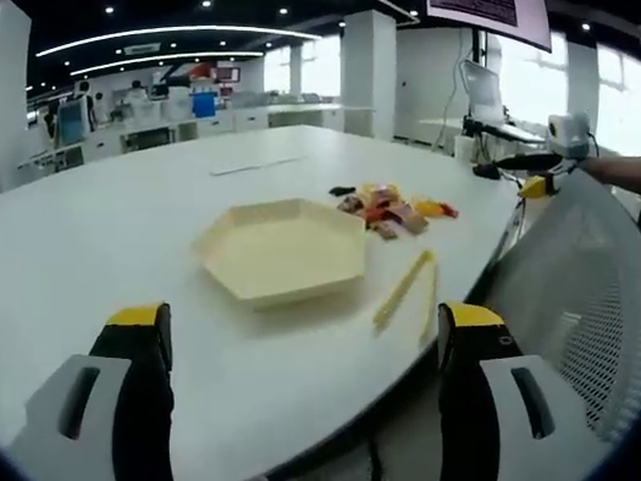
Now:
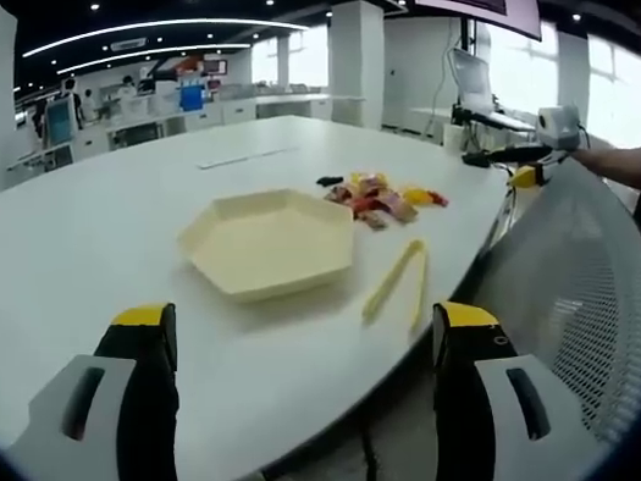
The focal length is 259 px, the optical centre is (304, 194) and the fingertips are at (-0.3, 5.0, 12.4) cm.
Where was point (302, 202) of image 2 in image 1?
[315, 211]
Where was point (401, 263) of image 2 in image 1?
[411, 273]
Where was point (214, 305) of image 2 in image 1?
[227, 310]
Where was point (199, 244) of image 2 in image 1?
[213, 250]
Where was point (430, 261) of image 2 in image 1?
[439, 272]
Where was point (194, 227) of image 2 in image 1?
[209, 234]
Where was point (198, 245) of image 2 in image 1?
[212, 252]
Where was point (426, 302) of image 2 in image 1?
[435, 312]
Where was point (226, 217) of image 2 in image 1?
[240, 225]
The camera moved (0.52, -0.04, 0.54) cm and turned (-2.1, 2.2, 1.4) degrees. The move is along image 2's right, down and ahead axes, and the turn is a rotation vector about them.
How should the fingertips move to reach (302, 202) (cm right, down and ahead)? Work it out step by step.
Same point in image 1: (315, 211)
Lens distortion: small
Corrected for the turn = (315, 211) rotated by (2.1, -2.2, -1.4) degrees = (305, 201)
Parallax in x = 305 − 302 = 3 px, too small to triangulate
Depth by eye ≈ 38.0 cm
Right of the camera = (x − centre x) × depth / focal length = (302 − 304) × 38.0 / 259 = -0.3 cm
Down from the camera = (y − centre y) × depth / focal length = (202 − 194) × 38.0 / 259 = 1.2 cm
From the fingertips = (right, down, depth) − fingertips = (-0.3, 1.2, 38.0) − (-0.3, 5.0, 12.4) = (0.0, -3.8, 25.6) cm
If I closed now, would that point be between the fingertips? no
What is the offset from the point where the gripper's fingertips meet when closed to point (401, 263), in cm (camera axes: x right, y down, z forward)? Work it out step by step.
Same point in image 1: (411, 273)
Lens distortion: too large to triangulate
Depth by eye ≈ 26.9 cm
Right of the camera ≈ 10.9 cm
Down from the camera ≈ 7.7 cm
From the fingertips = (right, down, depth) − fingertips = (10.9, 7.7, 26.9) − (-0.3, 5.0, 12.4) = (11.2, 2.7, 14.5) cm
If I closed now, would that point be between the fingertips? no
